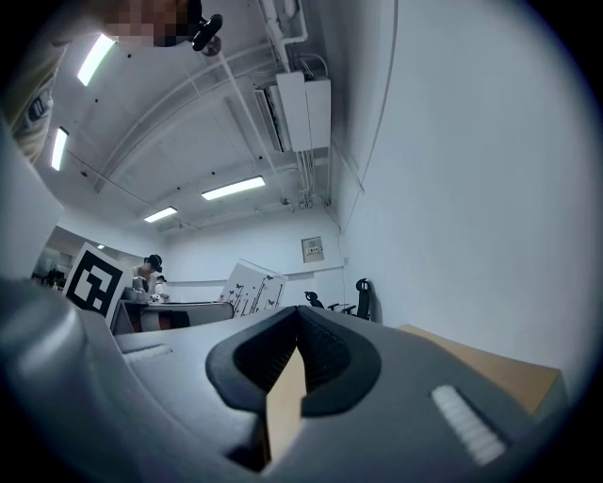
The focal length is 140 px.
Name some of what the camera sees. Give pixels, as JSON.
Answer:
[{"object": "person", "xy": [152, 269]}]

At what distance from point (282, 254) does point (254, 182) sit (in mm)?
1563

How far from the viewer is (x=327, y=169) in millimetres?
2401

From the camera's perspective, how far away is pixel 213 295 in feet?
9.940

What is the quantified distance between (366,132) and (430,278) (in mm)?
1235

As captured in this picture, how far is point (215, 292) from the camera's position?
3.038 m

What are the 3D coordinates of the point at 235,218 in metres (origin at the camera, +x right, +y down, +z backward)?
(-1.598, -0.502, -3.346)

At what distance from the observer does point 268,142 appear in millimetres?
1918

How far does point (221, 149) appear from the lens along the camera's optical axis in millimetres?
1909

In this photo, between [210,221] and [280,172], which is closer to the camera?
[280,172]

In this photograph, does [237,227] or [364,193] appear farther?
[237,227]

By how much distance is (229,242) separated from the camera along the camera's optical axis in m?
3.250

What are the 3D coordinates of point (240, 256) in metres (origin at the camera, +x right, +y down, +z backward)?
(-1.349, 0.400, -3.125)

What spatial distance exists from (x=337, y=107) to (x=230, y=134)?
5.037 feet

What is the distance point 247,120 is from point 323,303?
10.878ft

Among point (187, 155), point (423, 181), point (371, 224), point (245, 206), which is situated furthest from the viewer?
point (245, 206)

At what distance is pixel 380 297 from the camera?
1322 mm

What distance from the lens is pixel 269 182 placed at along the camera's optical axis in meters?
2.607
